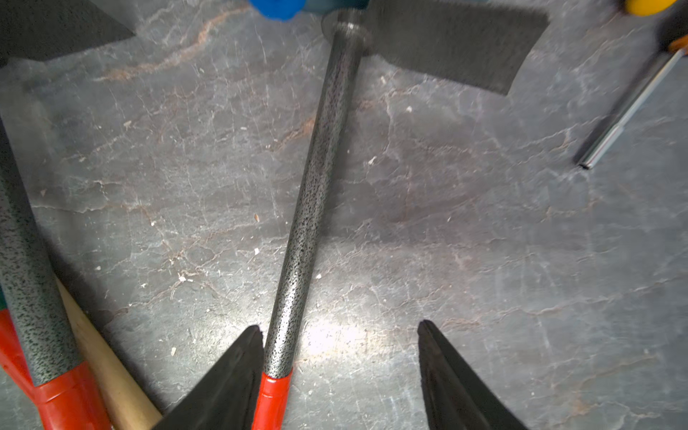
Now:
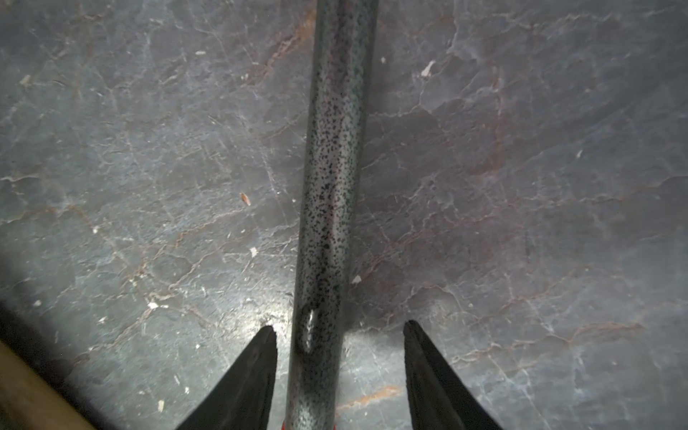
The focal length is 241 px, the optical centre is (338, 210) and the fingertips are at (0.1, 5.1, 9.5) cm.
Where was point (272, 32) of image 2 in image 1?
[288, 125]
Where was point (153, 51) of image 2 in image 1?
[214, 122]
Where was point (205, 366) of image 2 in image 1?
[210, 325]
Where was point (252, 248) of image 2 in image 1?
[255, 248]
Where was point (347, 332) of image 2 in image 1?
[308, 310]
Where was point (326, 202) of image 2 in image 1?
[305, 227]
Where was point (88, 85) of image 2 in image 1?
[168, 134]
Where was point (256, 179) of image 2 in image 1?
[265, 206]
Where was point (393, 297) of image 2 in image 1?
[339, 290]
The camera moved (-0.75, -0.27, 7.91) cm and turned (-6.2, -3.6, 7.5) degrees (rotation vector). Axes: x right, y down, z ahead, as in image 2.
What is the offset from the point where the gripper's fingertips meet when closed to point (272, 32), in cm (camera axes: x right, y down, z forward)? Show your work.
Same point in image 1: (288, 125)
Lens distortion: small
With the camera's turn undone = (288, 125) rotated by (6.2, 3.6, -7.5) degrees = (289, 102)
Shift in y = 102 − 32 = 70 px
Pixels from centre = 102 − 210 = -108 px
Depth = (focal length × move down − pixels from centre × move ahead) / shift = (241 × (-0.27) − (-108) × 7.91) / 70 = (-65.07 − (-854.28)) / 70 = 789.21 / 70 = 11.3 cm
Right of the camera ≈ -3.1 cm
Down from the camera ≈ -7.8 cm
Offset = (right, down, depth) − fingertips = (-3.1, -7.8, 11.3) − (0.1, 5.1, 9.5) = (-3.2, -12.9, 1.8) cm
Would the fingertips close on that exact spot? no
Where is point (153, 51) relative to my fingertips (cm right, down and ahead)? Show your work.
Same point in image 1: (214, 122)
Lens distortion: small
With the camera's turn undone = (214, 122) rotated by (6.2, 3.6, -7.5) degrees = (216, 111)
Shift in x = 216 − 153 = 63 px
Pixels from centre = 216 − 338 = -122 px
Depth = (focal length × move right − pixels from centre × move ahead) / shift = (241 × (-0.75) − (-122) × 7.91) / 63 = (-180.75 − (-965.02)) / 63 = 784.27 / 63 = 12.4 cm
Right of the camera ≈ -9.6 cm
Down from the camera ≈ -7.6 cm
Offset = (right, down, depth) − fingertips = (-9.6, -7.6, 12.4) − (0.1, 5.1, 9.5) = (-9.7, -12.7, 2.9) cm
Would the fingertips close on that exact spot? no
